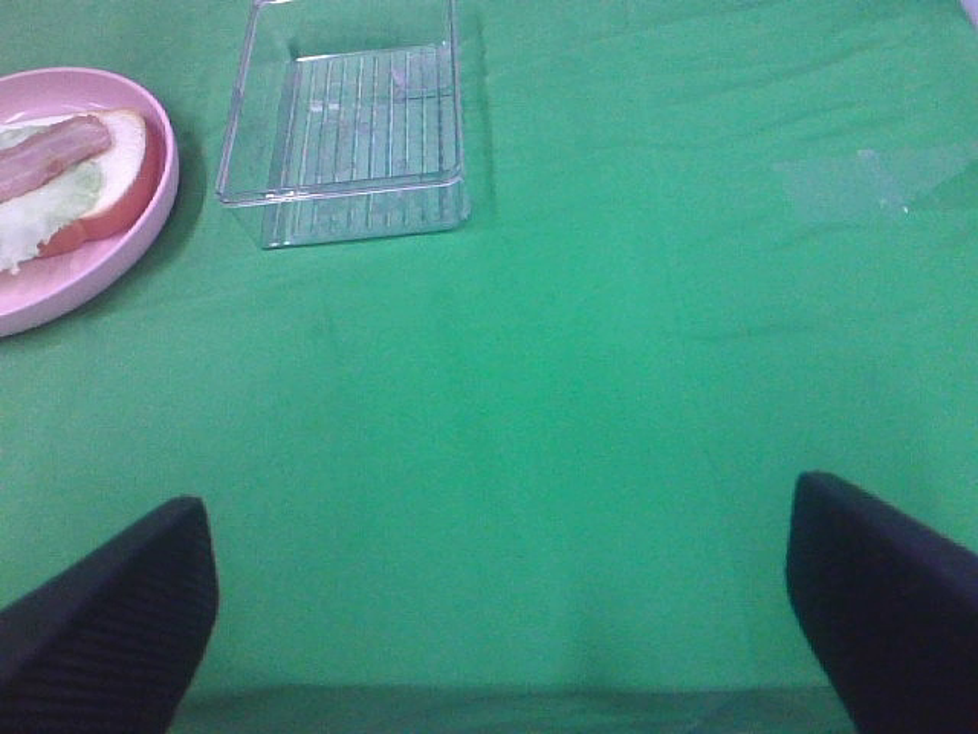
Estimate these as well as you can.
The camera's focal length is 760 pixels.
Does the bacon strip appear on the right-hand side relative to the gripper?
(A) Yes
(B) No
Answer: B
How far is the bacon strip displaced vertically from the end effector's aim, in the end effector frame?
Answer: 1.2 cm up
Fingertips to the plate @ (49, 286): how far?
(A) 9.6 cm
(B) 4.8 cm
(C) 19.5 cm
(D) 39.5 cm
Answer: D
